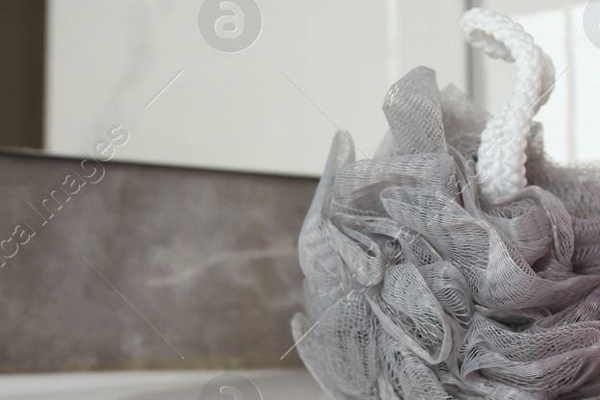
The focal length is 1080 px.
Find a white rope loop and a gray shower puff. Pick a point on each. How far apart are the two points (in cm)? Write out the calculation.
White rope loop: at (519, 106), depth ≈ 33.0 cm
Gray shower puff: at (459, 280), depth ≈ 31.8 cm
Gap across the image ≈ 5.6 cm
Depth gap = 33.0 − 31.8 = 1.2 cm
Total distance = √(gap across the image² + depth gap²) = √(5.6² + 1.2²) = 5.7 cm
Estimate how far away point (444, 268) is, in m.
0.32
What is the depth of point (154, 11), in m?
0.46
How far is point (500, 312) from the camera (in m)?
0.32
